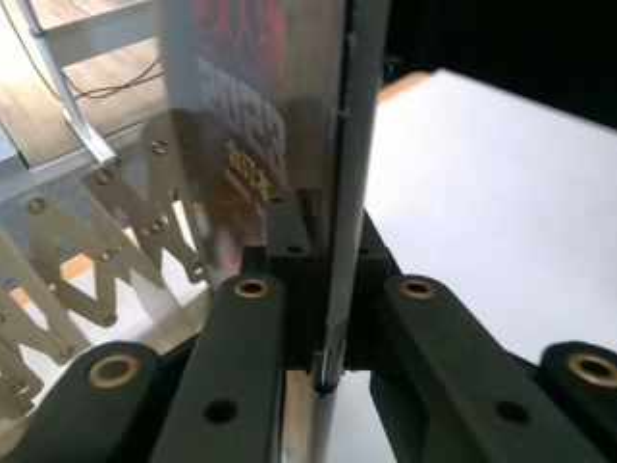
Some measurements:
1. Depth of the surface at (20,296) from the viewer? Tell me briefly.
Around 271mm.
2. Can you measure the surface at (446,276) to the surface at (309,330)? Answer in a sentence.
I get 303mm.
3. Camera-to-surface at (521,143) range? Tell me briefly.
Somewhere near 494mm.
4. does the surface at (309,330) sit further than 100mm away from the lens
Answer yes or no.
no
